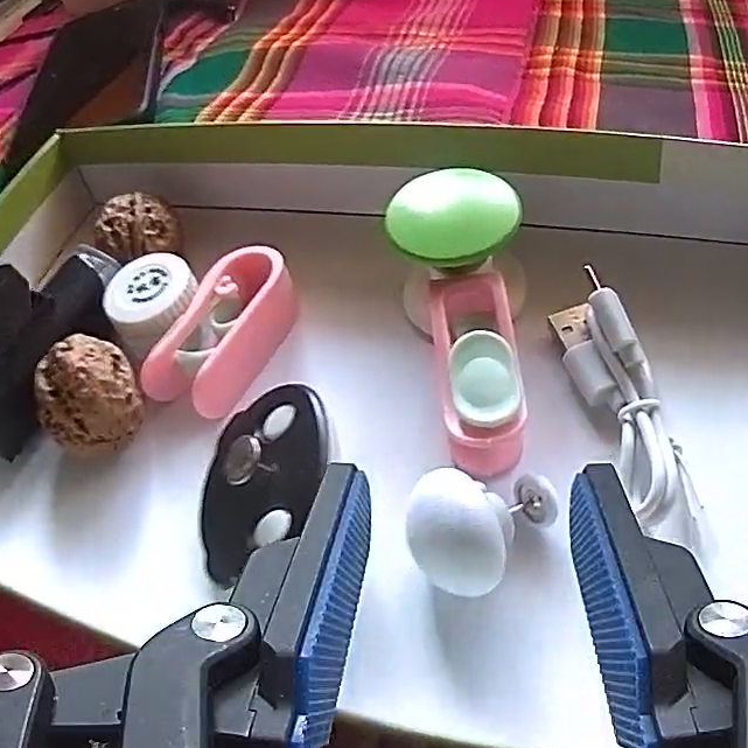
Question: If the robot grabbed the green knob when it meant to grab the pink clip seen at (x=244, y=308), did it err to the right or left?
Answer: Right.

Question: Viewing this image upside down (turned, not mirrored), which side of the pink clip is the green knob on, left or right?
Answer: Left.

